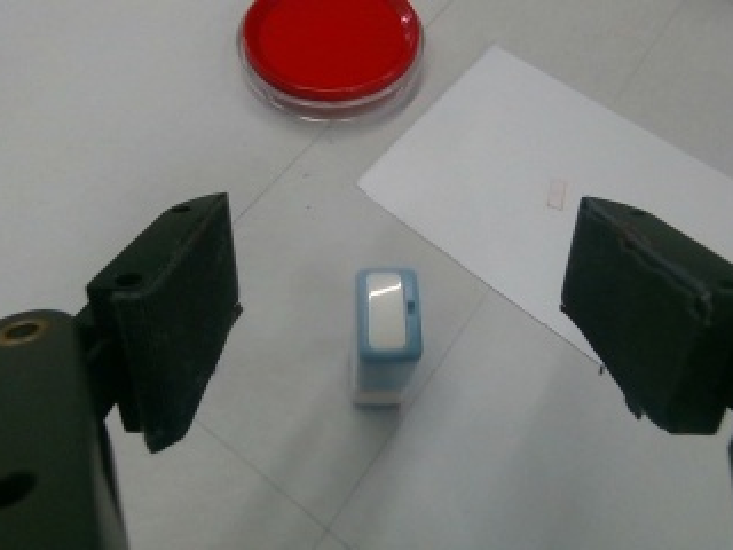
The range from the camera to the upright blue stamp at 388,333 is 109 millimeters.
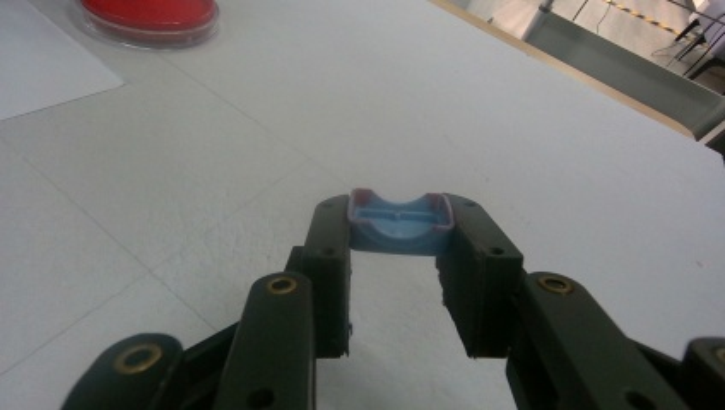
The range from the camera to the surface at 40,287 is 120 millimeters.
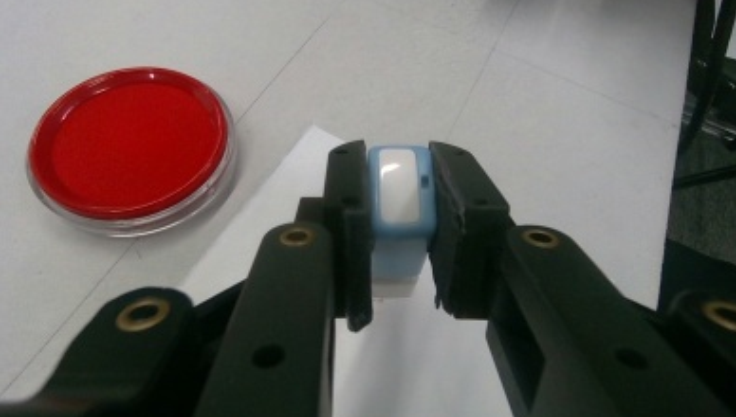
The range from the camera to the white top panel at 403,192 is 101 millimeters.
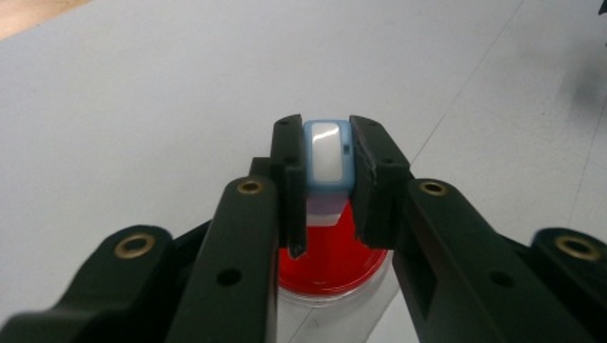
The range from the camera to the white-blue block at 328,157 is 102 millimeters.
